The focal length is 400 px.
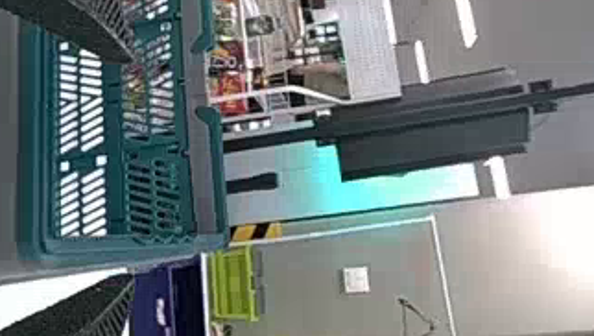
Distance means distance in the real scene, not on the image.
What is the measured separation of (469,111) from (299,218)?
44.47 inches

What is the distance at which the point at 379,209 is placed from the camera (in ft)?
7.193

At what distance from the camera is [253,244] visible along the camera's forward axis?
77.42 inches

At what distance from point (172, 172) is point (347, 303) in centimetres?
177.5

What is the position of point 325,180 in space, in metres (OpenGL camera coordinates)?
(0.160, -0.067, -2.257)

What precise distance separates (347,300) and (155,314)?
3.143 ft

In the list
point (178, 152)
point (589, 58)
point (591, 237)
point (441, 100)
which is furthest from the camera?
point (589, 58)

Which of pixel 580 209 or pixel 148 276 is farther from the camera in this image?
pixel 580 209

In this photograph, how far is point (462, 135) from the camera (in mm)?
1479

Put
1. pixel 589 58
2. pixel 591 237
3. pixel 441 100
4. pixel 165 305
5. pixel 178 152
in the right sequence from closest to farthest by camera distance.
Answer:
pixel 178 152 < pixel 441 100 < pixel 165 305 < pixel 591 237 < pixel 589 58

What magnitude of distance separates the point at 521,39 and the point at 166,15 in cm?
348.7

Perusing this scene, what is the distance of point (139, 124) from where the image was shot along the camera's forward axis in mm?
522

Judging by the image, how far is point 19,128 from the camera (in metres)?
0.208

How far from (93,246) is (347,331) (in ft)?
6.633

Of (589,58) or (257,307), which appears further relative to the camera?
(589,58)

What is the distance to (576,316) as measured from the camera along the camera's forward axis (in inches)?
74.72

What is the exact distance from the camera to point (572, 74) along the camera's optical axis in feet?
8.509

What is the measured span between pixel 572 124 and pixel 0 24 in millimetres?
3142

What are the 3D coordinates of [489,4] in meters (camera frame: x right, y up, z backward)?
(1.853, 1.570, -3.824)

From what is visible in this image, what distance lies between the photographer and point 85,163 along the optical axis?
1.720 feet

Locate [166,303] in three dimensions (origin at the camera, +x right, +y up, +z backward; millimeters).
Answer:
(-543, -567, -1668)

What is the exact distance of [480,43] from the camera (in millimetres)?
4010
